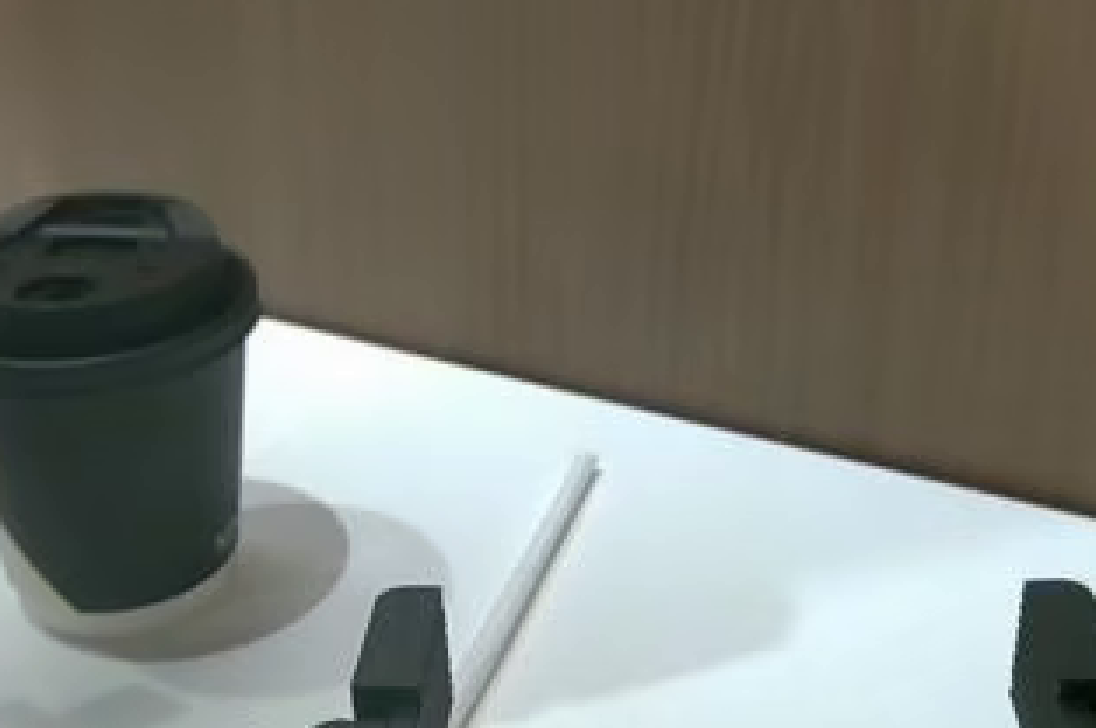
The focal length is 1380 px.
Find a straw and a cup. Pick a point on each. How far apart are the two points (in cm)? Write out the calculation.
Straw: at (519, 589), depth: about 41.7 cm
Cup: at (89, 400), depth: about 34.5 cm
Offset in the image plane: about 11.9 cm
Depth offset = 41.7 - 34.5 = 7.2 cm
Distance = sqrt(offset in the image plane^2 + depth offset^2) = sqrt(11.9^2 + 7.2^2) = 13.9 cm
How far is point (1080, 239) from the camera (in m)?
0.442
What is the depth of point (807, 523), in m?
0.462
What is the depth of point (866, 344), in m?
0.487
